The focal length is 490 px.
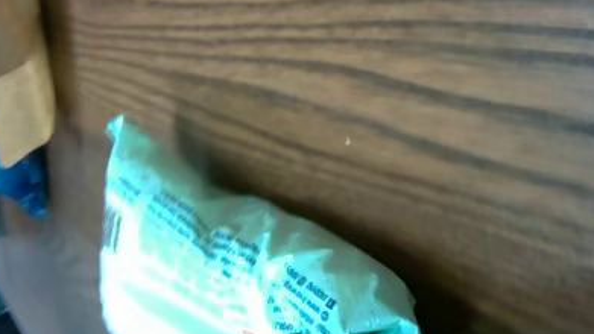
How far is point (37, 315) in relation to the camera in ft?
1.704

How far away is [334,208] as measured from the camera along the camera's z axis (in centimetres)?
11.4

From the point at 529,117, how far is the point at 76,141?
9.78 inches

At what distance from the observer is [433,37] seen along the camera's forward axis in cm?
8.5

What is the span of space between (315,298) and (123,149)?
0.083m

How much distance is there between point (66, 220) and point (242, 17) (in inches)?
9.84

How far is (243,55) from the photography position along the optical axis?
132 millimetres

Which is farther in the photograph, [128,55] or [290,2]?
[128,55]

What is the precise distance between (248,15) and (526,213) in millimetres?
84

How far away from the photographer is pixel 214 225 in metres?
0.120

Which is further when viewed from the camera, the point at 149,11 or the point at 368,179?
the point at 149,11

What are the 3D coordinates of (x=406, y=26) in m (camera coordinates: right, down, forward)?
(0.020, -0.026, 0.089)

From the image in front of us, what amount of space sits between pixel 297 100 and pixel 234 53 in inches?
1.09

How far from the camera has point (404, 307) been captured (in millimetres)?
85

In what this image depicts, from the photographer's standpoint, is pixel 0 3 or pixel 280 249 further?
pixel 0 3

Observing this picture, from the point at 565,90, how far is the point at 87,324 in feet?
1.159

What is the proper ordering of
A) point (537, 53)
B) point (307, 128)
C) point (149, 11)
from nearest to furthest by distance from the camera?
1. point (537, 53)
2. point (307, 128)
3. point (149, 11)

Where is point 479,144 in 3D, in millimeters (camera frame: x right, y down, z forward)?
(31, -4, 82)

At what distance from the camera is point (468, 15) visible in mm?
79

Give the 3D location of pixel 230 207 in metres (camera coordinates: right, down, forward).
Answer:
(-0.017, 0.010, 0.127)

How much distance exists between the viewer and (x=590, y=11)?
6.4cm

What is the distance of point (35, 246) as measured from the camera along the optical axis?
437mm

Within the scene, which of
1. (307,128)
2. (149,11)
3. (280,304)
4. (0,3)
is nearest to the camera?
(280,304)
